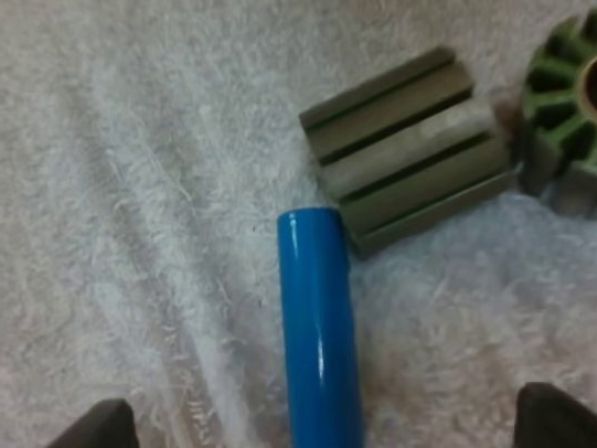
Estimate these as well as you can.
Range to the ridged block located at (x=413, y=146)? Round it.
15 cm
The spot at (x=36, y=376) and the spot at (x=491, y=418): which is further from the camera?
the spot at (x=36, y=376)
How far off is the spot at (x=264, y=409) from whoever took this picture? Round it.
18 cm
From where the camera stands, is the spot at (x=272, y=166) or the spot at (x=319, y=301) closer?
the spot at (x=319, y=301)
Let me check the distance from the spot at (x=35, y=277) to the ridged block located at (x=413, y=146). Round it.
12 cm
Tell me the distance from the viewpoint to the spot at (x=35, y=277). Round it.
20 cm
